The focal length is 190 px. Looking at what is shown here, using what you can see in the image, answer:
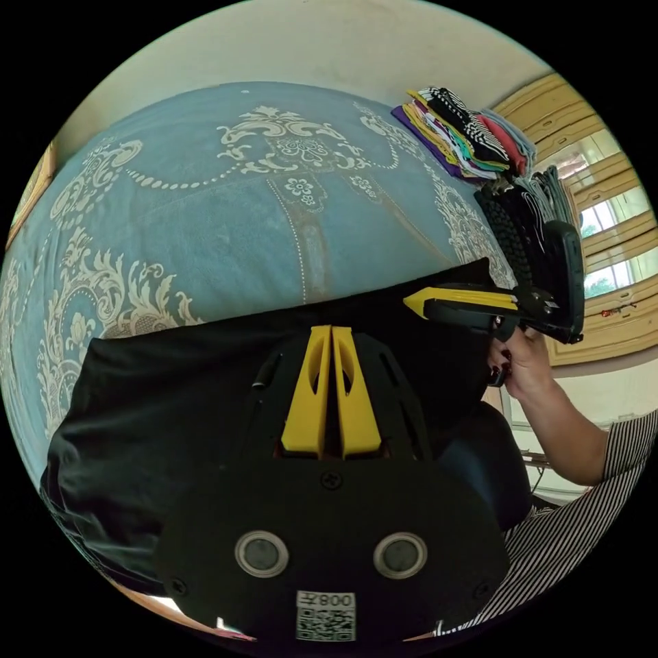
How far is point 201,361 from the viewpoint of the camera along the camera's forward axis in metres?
0.14

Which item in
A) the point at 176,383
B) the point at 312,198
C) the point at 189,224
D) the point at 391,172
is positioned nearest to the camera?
the point at 176,383

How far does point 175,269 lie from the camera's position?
0.493 ft

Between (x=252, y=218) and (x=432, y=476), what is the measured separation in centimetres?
26.1

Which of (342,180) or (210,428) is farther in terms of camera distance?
(342,180)

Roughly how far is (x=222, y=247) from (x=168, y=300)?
0.08 m

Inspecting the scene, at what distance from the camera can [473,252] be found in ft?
1.19

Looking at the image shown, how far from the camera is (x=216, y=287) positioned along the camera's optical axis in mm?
166

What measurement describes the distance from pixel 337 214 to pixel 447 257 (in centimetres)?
22.8

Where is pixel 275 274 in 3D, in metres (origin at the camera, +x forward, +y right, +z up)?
(0.190, -0.060, 0.065)

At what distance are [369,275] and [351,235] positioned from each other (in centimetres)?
6.0

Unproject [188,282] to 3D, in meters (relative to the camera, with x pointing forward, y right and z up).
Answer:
(0.155, -0.143, 0.053)

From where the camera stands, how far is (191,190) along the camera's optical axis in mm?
160

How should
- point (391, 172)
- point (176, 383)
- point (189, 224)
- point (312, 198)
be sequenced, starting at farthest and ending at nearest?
point (391, 172) → point (312, 198) → point (189, 224) → point (176, 383)

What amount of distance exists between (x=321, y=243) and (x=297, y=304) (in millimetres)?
84

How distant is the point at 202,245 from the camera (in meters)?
0.16

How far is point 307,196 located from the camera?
0.22 meters

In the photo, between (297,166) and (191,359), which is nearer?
(191,359)

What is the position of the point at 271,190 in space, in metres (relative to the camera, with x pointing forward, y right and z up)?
(0.200, -0.079, 0.189)

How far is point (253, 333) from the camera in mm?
155

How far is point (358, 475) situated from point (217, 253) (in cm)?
21.7

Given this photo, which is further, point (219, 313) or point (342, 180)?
point (342, 180)

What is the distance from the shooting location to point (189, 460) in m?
0.12
